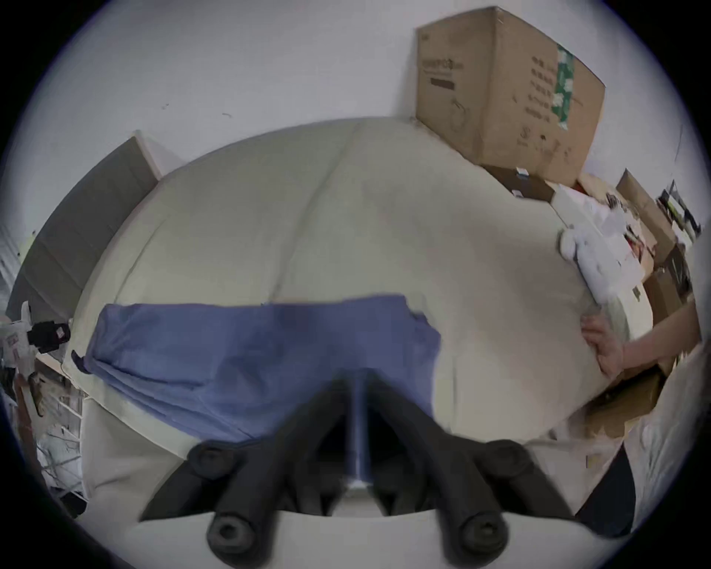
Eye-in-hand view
The depth at the spot at (205, 169) is 614 mm.
The depth at the spot at (534, 259) is 278 mm.
The depth at the spot at (276, 334) is 195 mm.
